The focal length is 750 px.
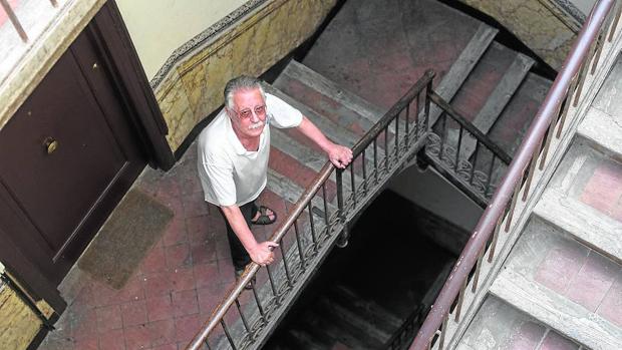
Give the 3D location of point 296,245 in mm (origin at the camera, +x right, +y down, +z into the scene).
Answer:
(-116, 559, 5934)

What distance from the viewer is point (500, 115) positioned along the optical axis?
783 cm

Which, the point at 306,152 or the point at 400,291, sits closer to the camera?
the point at 306,152

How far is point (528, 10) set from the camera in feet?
24.8

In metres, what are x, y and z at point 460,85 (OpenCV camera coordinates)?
(1.54, -0.92, 7.67)

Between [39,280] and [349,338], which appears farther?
[349,338]

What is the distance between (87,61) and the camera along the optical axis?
17.2 feet

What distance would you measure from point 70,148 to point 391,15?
13.6 ft

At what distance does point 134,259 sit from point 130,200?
1.81 ft

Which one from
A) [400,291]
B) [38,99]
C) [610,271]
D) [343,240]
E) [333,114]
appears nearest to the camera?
[610,271]

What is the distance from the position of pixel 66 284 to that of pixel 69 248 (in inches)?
14.0

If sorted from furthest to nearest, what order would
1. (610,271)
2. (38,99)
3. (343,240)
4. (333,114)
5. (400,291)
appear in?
(400,291), (333,114), (343,240), (38,99), (610,271)

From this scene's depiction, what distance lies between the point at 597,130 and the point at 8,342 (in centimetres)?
437

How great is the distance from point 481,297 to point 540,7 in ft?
14.2

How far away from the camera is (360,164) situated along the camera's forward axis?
655cm

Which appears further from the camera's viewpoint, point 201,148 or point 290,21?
point 290,21

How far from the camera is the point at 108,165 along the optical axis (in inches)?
240

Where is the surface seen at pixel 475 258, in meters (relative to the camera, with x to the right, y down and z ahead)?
(0.75, 0.38, 3.39)

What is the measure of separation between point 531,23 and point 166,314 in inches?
183

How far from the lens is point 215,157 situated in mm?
4594

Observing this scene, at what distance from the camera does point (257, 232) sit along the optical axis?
248 inches

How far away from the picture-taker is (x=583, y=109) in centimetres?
414

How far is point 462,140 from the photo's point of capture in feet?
24.4
